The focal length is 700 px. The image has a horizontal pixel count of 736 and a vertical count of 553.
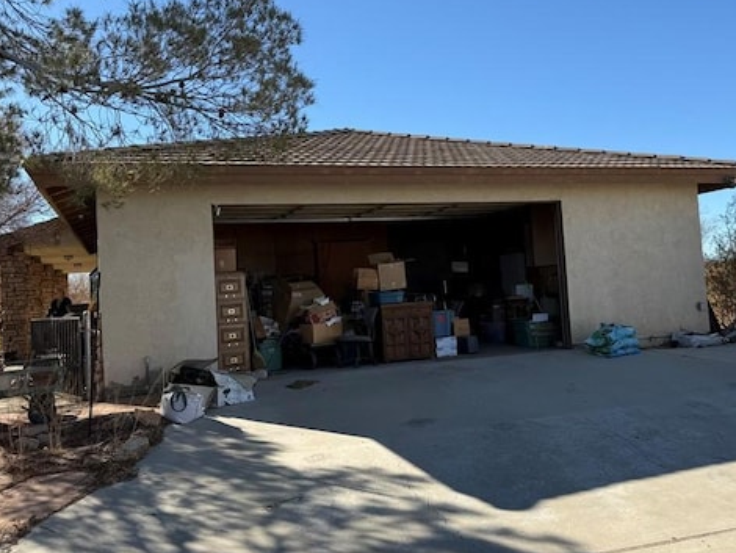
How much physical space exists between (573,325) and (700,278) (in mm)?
2779

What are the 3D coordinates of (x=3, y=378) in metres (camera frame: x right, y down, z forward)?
(-3.64, 1.01, 7.28)

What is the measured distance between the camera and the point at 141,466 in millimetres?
6055

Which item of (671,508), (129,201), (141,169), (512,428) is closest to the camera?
(671,508)

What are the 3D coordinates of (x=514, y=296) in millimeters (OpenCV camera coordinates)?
(2920, 403, 13760)

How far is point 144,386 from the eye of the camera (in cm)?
962

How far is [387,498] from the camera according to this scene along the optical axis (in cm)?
514

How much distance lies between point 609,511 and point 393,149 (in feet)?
29.0

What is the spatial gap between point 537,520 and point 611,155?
10108 mm

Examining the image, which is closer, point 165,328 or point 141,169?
point 141,169

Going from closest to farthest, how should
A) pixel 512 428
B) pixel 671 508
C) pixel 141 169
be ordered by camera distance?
pixel 671 508 < pixel 512 428 < pixel 141 169

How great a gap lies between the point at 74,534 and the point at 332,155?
7473 mm

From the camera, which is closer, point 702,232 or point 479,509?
point 479,509

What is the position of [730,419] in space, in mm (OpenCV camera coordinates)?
(3695, 1453, 6945)

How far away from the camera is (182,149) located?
7.97 m

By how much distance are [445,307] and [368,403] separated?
5.08 m

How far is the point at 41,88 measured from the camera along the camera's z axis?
21.5 feet

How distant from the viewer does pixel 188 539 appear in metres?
4.50

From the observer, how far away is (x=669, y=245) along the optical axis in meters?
12.2

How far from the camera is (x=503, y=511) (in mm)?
4846

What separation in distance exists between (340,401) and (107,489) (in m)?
3.38

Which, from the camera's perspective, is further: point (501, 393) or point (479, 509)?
point (501, 393)

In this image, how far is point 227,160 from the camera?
26.7ft
